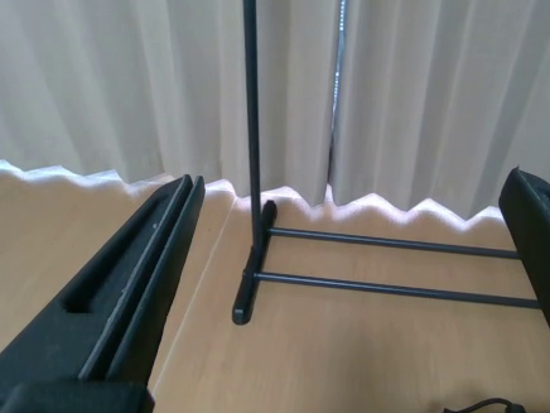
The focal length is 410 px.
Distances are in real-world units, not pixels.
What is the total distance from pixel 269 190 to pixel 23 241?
26.62 inches

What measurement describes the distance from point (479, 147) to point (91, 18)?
1.006 meters

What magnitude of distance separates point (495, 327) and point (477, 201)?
377 millimetres

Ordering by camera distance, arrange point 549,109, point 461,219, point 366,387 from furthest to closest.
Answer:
point 461,219 → point 549,109 → point 366,387

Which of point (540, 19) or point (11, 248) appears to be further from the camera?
point (11, 248)

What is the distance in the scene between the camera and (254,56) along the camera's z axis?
0.765 metres

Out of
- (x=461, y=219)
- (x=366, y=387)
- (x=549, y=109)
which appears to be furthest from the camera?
(x=461, y=219)

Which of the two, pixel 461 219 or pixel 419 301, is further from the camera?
pixel 461 219

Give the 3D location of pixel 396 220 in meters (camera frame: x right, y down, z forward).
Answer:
(0.363, 0.039, 1.193)

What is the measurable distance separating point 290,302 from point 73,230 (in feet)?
2.147

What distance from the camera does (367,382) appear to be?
2.648ft

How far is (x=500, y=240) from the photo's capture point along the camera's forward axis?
1.109 m

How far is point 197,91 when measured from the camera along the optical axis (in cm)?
111.1

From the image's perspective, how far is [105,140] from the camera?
127.7 cm

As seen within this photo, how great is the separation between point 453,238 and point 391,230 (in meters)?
0.175

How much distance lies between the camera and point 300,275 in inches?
40.98

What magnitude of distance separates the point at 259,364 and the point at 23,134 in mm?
1019

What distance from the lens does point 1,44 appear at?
45.09 inches

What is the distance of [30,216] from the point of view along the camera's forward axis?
126.8 centimetres

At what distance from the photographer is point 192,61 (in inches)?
41.65

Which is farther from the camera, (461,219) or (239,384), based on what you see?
(461,219)

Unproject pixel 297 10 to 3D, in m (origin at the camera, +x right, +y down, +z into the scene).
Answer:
(0.054, -0.452, 0.950)

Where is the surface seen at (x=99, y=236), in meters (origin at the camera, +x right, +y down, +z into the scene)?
(-0.473, 0.082, 1.190)
